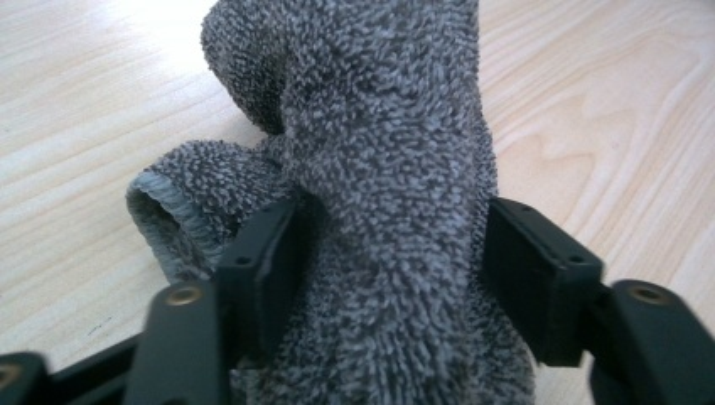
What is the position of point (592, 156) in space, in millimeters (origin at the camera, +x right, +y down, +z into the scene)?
(102, -20, 157)

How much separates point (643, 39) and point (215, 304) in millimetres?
259

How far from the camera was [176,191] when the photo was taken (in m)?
0.079

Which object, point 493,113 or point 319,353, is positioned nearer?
point 319,353

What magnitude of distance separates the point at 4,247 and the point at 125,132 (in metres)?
0.053

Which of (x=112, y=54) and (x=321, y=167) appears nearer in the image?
(x=321, y=167)

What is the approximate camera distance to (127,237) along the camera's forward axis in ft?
0.393

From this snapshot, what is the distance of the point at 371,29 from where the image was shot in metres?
0.073

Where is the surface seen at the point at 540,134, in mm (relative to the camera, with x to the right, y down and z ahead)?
(81, -30, 161)

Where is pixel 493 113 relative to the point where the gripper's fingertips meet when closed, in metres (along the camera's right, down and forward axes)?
(0.051, -0.048, 0.051)

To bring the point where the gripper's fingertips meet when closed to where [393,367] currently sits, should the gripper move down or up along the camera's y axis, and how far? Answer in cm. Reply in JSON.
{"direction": "down", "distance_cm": 1.9}

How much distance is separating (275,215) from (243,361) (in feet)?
0.095

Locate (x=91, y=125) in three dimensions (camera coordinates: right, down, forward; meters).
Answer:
(-0.102, -0.030, 0.140)

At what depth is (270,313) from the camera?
65 millimetres

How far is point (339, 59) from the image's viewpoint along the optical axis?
7.3 centimetres

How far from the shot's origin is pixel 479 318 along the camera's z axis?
0.082 metres

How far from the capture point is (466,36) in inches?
2.91

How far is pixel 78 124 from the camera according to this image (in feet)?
0.459

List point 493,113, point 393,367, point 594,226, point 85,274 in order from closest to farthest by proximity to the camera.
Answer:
point 393,367 < point 85,274 < point 594,226 < point 493,113

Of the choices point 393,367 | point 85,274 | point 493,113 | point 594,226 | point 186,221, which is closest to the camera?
point 393,367

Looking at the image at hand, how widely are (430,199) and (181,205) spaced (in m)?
0.053

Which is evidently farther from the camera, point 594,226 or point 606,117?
point 606,117

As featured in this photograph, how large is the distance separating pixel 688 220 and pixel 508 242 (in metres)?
0.118

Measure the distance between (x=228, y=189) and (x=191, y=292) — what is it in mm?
26

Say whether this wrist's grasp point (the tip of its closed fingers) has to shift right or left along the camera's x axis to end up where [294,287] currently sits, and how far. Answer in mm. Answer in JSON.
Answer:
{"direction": "left", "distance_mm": 23}

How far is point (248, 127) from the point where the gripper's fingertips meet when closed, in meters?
0.073

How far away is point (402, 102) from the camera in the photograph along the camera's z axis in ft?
0.234
